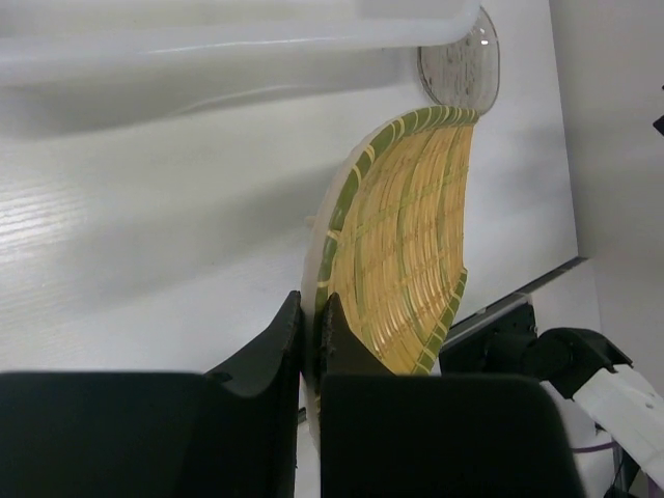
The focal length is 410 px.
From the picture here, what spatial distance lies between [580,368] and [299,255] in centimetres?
31.8

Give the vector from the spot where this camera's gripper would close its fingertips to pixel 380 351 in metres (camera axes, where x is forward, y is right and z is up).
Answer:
(0.065, 0.031, -0.035)

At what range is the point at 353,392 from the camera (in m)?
0.033

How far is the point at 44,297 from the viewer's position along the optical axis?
289 millimetres

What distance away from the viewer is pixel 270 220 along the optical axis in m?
0.381

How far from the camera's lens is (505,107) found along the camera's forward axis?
22.22 inches

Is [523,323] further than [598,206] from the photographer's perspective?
No

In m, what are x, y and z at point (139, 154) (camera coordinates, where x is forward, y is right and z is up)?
(0.319, -0.152, 0.078)

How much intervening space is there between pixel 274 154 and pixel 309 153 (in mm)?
38

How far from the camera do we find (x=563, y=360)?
0.433 meters

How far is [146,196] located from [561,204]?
61.3 cm

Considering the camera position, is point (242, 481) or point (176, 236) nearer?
point (242, 481)

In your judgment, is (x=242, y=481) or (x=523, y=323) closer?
(x=242, y=481)

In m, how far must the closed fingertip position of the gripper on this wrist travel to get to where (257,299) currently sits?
0.238

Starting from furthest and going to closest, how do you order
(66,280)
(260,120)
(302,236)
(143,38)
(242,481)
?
(302,236)
(260,120)
(66,280)
(143,38)
(242,481)

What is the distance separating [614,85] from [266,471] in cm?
73.9

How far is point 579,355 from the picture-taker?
42.9 cm

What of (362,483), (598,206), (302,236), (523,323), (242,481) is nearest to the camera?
(362,483)

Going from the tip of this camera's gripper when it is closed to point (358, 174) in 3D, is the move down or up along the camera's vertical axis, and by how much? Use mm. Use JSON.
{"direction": "up", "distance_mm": 43}

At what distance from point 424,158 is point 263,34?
122 millimetres

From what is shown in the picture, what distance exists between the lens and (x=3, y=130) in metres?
0.274

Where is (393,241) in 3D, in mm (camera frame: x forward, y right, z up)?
(230, 35, 7)

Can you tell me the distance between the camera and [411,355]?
238 mm

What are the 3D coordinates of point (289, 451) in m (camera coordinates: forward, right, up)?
(0.070, -0.007, -0.034)

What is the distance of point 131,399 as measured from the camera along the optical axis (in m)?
0.033

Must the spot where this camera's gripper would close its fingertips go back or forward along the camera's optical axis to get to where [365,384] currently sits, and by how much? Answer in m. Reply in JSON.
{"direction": "back", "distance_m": 0.116}
